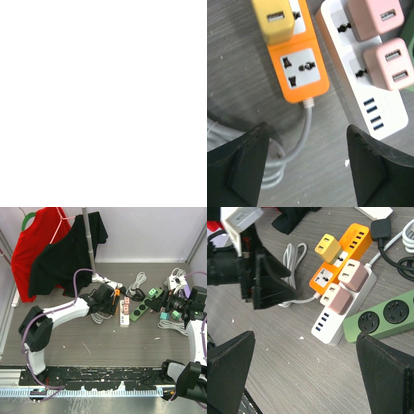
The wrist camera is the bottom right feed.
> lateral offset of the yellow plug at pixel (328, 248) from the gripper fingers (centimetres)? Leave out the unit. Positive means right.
4.2
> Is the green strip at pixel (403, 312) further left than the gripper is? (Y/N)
N
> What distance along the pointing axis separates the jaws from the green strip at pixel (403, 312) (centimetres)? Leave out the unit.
8.6
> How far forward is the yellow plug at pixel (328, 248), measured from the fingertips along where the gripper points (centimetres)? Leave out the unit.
23.2
